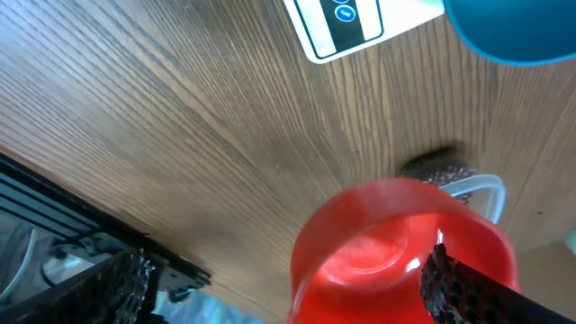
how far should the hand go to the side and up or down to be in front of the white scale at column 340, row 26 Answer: 40 mm to the right and 68 mm up.
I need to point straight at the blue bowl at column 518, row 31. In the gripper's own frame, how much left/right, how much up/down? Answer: 143 mm to the right and 66 mm up.
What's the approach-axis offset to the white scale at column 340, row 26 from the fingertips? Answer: Roughly 175 mm.
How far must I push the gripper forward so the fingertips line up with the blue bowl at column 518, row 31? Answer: Roughly 126 mm.
